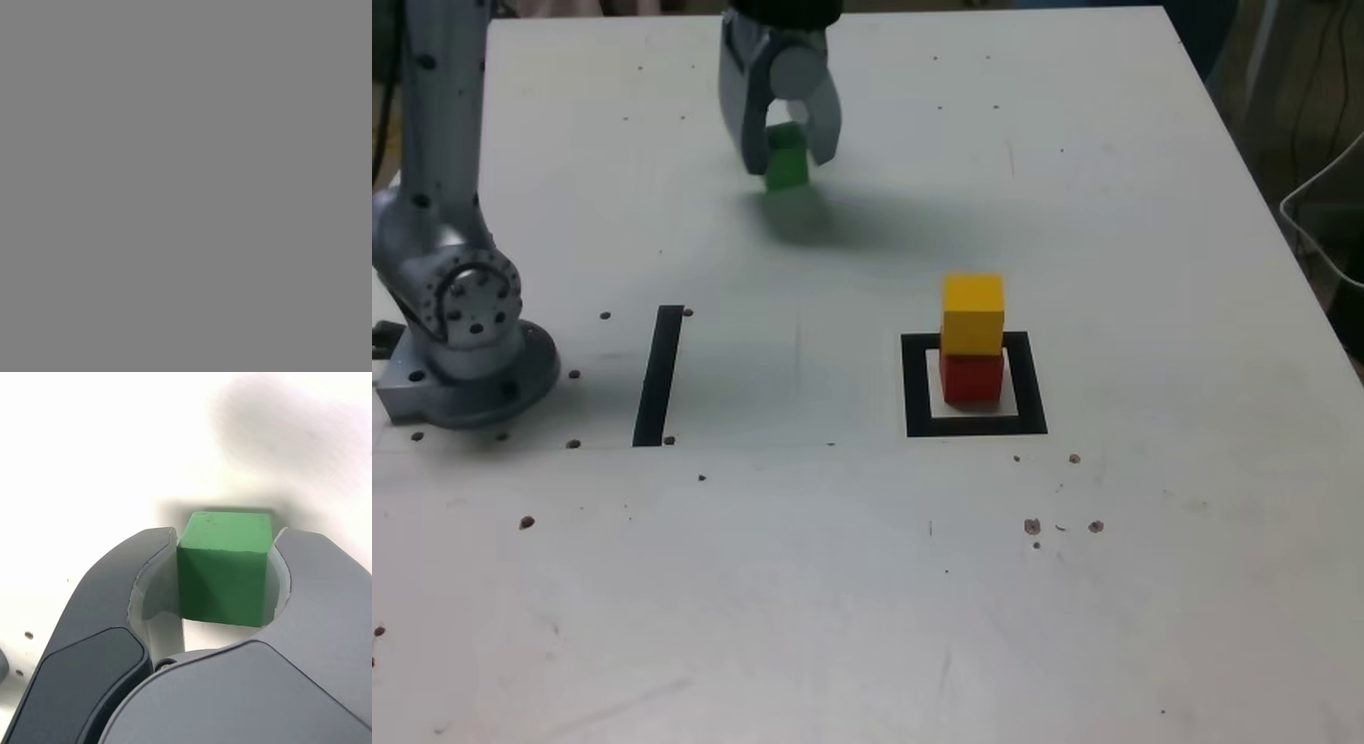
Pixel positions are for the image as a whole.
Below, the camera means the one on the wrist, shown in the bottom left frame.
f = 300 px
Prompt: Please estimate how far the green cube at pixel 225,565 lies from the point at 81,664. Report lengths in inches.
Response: 2.7

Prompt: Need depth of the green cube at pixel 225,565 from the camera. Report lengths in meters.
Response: 0.121

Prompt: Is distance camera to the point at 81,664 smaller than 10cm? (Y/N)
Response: Y

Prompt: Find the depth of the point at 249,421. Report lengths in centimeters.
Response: 14.8

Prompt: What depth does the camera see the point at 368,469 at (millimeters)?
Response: 149

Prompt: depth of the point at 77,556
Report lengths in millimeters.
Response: 212

